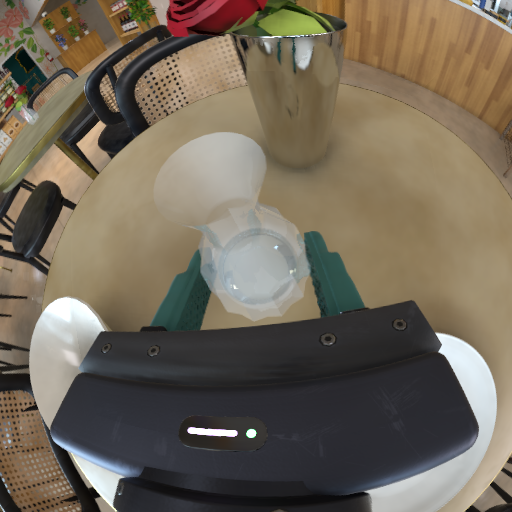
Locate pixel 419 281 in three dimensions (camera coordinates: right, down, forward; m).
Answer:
(0.142, 0.022, 0.170)

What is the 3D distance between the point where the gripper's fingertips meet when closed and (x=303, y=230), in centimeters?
6.8

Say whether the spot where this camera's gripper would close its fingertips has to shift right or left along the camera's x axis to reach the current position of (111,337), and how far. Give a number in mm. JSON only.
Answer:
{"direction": "left", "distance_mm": 53}

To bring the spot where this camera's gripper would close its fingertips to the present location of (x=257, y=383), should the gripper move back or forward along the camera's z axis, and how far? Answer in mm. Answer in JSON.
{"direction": "back", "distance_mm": 103}

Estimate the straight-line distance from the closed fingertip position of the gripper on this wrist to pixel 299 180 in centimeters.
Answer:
10.8

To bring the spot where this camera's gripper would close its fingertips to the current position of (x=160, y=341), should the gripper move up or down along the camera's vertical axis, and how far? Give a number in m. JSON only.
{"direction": "down", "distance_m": 0.029}

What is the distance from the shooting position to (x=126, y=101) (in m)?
0.377

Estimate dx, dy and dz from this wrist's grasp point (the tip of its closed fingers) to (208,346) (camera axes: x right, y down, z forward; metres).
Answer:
(-0.015, 0.027, -0.091)

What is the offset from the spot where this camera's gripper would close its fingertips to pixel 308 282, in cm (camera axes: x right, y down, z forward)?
(4.1, 2.4, 3.5)

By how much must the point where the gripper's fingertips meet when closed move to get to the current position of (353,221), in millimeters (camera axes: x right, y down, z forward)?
(86, -29, 46)

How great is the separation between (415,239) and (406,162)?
0.312 feet

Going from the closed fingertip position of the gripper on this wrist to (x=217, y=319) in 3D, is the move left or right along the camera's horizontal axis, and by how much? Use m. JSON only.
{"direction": "left", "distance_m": 0.034}

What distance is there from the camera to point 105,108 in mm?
548

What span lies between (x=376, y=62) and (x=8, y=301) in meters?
3.908

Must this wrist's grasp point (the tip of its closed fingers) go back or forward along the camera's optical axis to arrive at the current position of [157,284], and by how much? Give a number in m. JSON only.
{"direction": "forward", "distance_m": 0.057}

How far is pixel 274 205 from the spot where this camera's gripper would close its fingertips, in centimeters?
8.0

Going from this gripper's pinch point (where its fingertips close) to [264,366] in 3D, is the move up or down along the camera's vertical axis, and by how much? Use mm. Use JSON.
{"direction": "down", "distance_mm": 29}

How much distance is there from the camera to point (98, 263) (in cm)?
23.2

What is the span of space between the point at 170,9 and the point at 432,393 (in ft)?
0.617

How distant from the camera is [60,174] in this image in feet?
5.340
